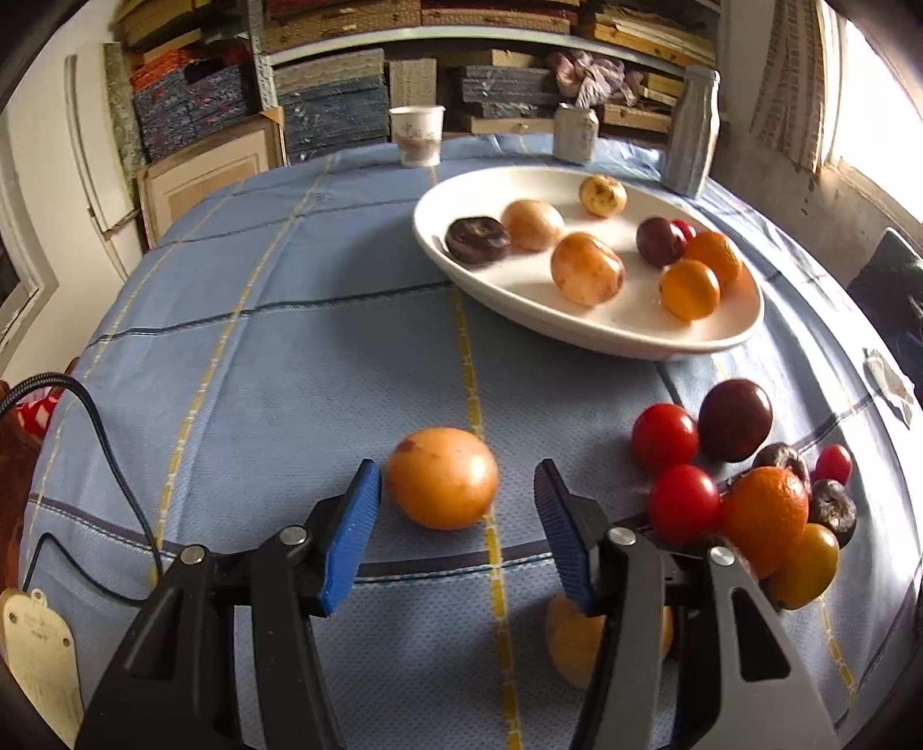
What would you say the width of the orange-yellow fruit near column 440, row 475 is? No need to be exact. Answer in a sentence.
That'd be about 4 cm.
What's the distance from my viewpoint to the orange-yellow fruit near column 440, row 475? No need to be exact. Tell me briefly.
11 cm.
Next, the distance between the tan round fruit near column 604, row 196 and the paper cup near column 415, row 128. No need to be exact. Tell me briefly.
Around 26 cm, point to point.
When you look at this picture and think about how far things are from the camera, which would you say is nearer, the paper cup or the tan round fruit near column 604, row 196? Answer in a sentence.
The tan round fruit sits closer.
